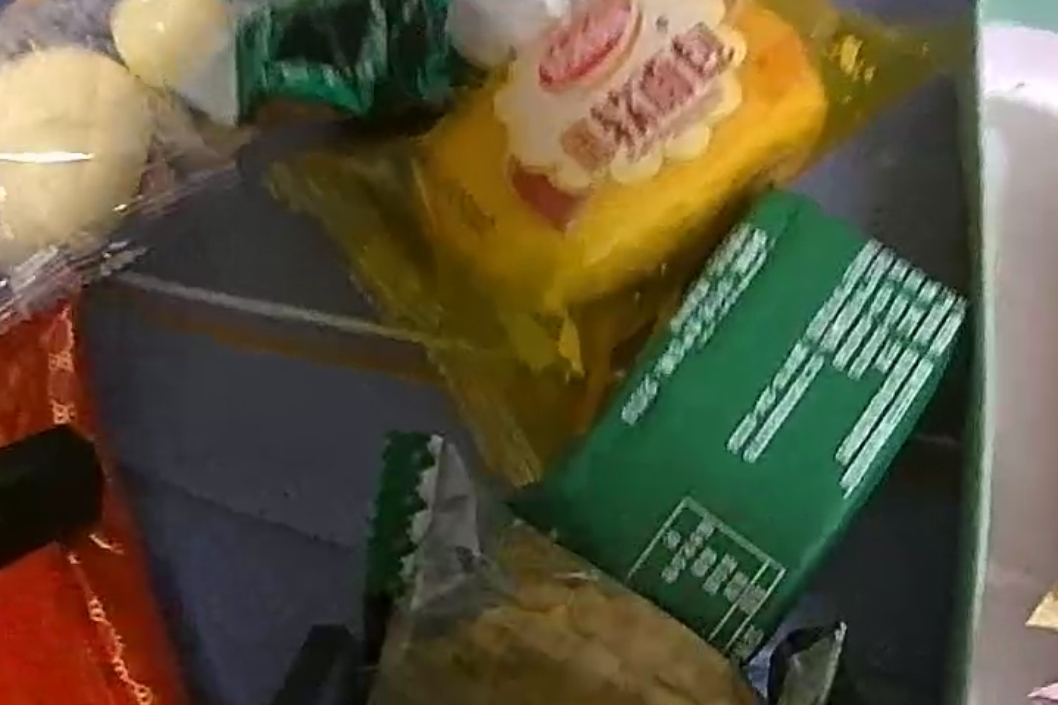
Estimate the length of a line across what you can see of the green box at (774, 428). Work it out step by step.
Physical span ≈ 4.0 cm
Edge pixels: (648, 340), (870, 496)
Span in pixels = √((870 - 648)² + (496 - 340)²) = 271 px
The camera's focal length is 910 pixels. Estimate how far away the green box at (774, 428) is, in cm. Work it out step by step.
Depth = focal length · physical span / span in pixels = 910 · 4.0 / 271 = 13.4 cm
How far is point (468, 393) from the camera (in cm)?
15.1
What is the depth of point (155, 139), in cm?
17.9
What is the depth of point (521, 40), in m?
0.138
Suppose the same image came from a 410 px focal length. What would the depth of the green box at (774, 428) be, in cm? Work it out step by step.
Depth = focal length · physical span / span in pixels = 410 · 4.0 / 271 = 6.1 cm
